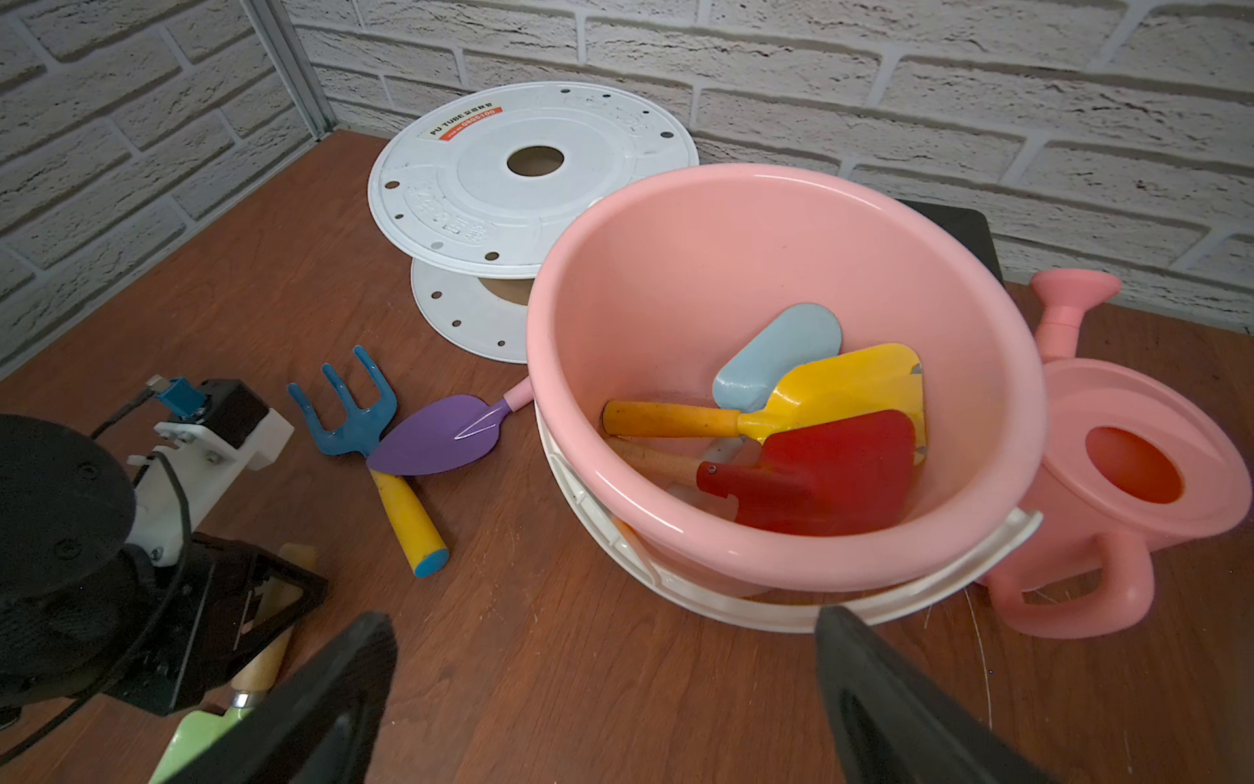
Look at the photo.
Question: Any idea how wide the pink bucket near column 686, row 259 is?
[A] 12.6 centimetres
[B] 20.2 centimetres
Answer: [B]

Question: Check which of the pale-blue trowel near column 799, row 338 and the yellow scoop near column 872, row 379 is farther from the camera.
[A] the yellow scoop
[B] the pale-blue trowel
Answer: [B]

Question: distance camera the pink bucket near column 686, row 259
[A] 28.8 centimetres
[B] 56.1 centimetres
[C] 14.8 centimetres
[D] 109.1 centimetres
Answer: [A]

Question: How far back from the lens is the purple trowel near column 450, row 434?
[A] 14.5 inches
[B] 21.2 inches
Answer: [A]

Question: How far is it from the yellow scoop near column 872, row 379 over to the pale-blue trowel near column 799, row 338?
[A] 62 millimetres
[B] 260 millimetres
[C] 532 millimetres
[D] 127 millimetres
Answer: [A]

